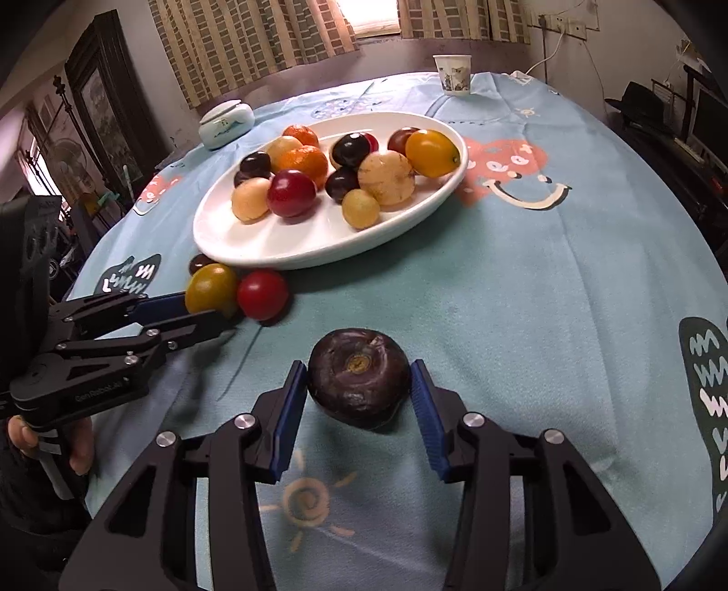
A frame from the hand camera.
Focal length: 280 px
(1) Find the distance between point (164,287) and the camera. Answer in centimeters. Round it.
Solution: Looks like 23 cm.
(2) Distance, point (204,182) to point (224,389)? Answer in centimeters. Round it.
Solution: I'd say 38 cm.
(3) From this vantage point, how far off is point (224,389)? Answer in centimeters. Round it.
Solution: I'd estimate 15 cm.
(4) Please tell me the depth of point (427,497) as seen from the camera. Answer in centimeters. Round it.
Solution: Looks like 9 cm.
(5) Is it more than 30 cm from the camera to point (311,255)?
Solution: No.
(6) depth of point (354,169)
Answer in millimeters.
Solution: That's 203 mm.
